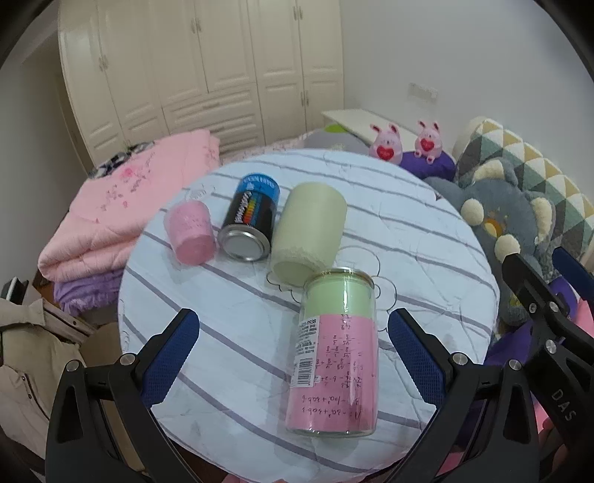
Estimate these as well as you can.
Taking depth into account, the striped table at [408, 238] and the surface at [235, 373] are 270 mm apart.
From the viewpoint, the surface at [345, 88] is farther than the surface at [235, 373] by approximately 1484 mm.
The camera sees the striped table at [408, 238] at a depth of 287 mm.
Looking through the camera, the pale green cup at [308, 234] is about 226 mm away.
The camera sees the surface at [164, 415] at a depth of 151 mm.
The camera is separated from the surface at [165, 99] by 1301 mm.
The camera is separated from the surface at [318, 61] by 1461 mm.
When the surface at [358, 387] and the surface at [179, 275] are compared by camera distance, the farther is the surface at [179, 275].
